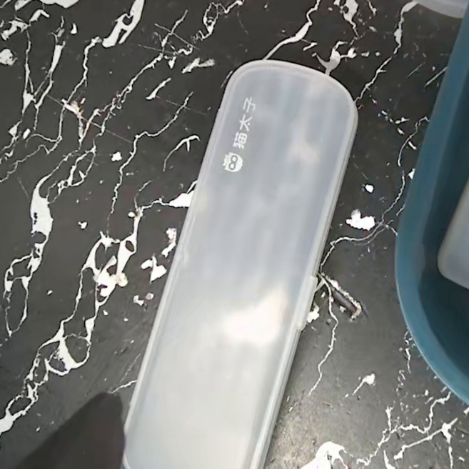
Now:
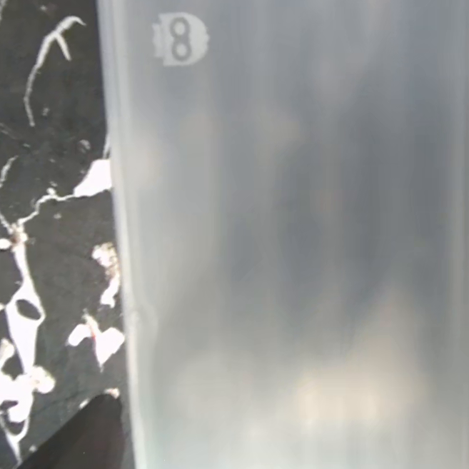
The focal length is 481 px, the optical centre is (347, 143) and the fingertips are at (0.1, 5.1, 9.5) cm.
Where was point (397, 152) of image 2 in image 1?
[296, 230]
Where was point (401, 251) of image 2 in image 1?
[286, 271]
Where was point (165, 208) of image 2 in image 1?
[206, 220]
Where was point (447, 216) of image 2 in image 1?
[307, 261]
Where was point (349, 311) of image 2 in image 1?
[260, 291]
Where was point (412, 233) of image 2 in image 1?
[293, 264]
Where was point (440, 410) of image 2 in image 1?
[283, 346]
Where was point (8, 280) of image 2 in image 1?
[126, 230]
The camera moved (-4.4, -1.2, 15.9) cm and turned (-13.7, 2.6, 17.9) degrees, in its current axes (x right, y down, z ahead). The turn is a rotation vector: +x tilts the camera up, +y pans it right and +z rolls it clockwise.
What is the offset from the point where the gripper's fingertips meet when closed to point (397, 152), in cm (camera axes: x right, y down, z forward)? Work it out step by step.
Match in image 1: (296, 230)
Lens distortion: small
Without the rotation = (296, 230) rotated by (13.7, -2.6, -17.9) degrees = (286, 131)
Shift in x = 286 − 397 = -111 px
Pixels from centre = 286 − 347 = -61 px
Depth = (focal length × move right − pixels from centre × move ahead) ÷ shift = (481 × (-4.4) − (-61) × 15.9) ÷ (-111) = (-2116.4 − (-969.9)) ÷ (-111) = -1146.5 ÷ (-111) = 10.3 cm
Right of the camera = (x − centre x) × depth ÷ focal length = (397 − 347) × 10.3 ÷ 481 = 1.1 cm
Down from the camera = (y − centre y) × depth ÷ focal length = (152 − 143) × 10.3 ÷ 481 = 0.2 cm
Offset = (right, down, depth) − fingertips = (1.1, 0.2, 10.3) − (0.1, 5.1, 9.5) = (1.0, -4.9, 0.8) cm
Between the fingers? no
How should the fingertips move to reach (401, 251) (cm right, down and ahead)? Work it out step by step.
Match in image 1: (286, 271)
Lens distortion: small
Without the rotation = (286, 271) rotated by (13.7, -2.6, -17.9) degrees = (290, 171)
Shift in x = 290 − 401 = -111 px
Pixels from centre = 290 − 347 = -57 px
Depth = (focal length × move right − pixels from centre × move ahead) ÷ shift = (481 × (-4.4) − (-57) × 15.9) ÷ (-111) = (-2116.4 − (-906.3)) ÷ (-111) = -1210.1 ÷ (-111) = 10.9 cm
Right of the camera = (x − centre x) × depth ÷ focal length = (401 − 347) × 10.9 ÷ 481 = 1.2 cm
Down from the camera = (y − centre y) × depth ÷ focal length = (251 − 143) × 10.9 ÷ 481 = 2.4 cm
Offset = (right, down, depth) − fingertips = (1.2, 2.4, 10.9) − (0.1, 5.1, 9.5) = (1.1, -2.7, 1.4) cm
Between the fingers? no
